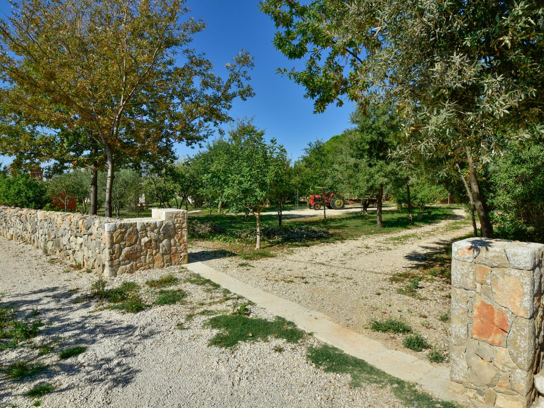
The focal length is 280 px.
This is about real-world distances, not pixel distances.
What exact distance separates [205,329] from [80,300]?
8.67 ft

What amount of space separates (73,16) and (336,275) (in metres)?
11.0

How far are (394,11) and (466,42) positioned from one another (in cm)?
103

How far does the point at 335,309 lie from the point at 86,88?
935cm

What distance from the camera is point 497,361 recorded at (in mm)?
2410

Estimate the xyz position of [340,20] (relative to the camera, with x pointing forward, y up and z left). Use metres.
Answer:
(5.30, 3.44, -1.29)

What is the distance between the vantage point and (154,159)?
10898 mm

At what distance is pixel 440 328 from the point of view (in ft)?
12.8

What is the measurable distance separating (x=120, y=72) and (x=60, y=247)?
5.53 metres

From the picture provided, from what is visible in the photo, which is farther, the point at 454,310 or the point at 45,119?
the point at 45,119

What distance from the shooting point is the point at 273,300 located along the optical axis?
4961mm

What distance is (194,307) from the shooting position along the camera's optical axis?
4.65 metres

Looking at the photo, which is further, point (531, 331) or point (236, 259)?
point (236, 259)

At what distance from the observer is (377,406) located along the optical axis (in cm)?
249

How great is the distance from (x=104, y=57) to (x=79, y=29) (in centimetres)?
93

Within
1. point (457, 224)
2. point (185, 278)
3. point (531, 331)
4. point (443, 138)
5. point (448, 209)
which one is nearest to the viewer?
point (531, 331)

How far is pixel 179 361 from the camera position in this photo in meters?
3.19

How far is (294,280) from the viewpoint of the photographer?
6219 millimetres

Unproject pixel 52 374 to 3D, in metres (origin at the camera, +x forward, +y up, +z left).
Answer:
(2.94, -1.78, 2.28)

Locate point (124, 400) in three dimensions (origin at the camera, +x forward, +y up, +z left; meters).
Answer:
(2.62, -1.82, 1.36)

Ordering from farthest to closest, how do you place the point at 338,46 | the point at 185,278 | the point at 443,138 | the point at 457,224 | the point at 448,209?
the point at 448,209 > the point at 457,224 > the point at 185,278 > the point at 338,46 > the point at 443,138

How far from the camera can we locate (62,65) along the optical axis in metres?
8.45

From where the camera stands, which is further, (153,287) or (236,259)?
(236,259)
